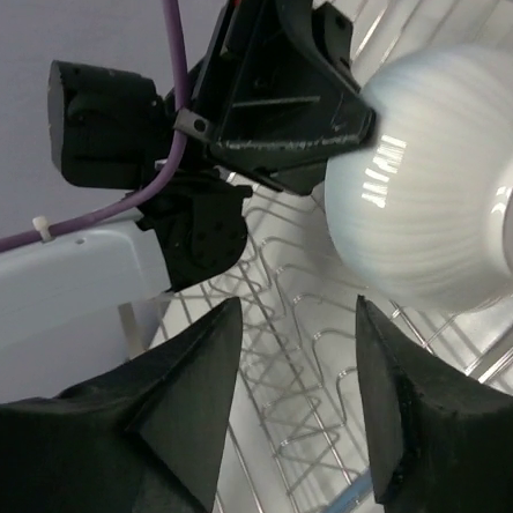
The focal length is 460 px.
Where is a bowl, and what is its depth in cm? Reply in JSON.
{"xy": [467, 203], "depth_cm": 15.6}
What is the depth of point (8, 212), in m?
0.47
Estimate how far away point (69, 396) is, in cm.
7.1
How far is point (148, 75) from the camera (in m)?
0.46
